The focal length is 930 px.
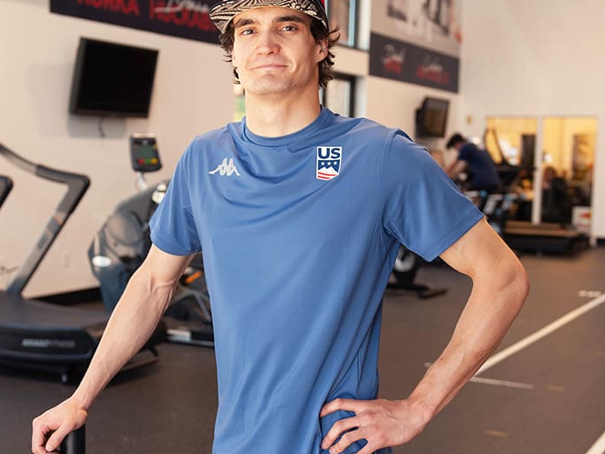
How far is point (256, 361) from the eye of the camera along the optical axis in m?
1.52

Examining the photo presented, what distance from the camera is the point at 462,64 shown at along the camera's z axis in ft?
51.6

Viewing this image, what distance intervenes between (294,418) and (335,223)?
322mm

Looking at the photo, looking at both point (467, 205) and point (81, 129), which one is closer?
point (467, 205)

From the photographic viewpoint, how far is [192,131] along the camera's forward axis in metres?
9.10

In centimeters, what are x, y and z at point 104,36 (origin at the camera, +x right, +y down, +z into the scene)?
(-170, -164, 792)

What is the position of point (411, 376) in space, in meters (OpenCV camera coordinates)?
(0.65, 0.89, 5.56)

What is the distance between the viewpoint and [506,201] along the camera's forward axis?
1193 cm

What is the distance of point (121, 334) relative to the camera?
1.69 metres

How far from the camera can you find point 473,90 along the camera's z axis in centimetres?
1560

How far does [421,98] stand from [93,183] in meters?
7.44

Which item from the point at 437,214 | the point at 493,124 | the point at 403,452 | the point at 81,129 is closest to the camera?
the point at 437,214

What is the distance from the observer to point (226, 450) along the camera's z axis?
1.57 meters

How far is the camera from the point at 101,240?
6120 mm

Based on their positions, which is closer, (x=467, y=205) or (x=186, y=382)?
(x=467, y=205)

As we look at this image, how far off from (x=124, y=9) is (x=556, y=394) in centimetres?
501

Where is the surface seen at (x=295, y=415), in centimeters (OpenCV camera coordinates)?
(-1, 30, 149)

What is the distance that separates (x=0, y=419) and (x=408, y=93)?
1032 cm

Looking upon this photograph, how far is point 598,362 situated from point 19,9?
4.92 metres

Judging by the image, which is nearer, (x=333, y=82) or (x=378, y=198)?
(x=378, y=198)

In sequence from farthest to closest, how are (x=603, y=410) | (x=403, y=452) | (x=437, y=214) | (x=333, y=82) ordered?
(x=333, y=82), (x=603, y=410), (x=403, y=452), (x=437, y=214)

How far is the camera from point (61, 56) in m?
7.52

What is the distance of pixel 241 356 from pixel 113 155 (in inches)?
272
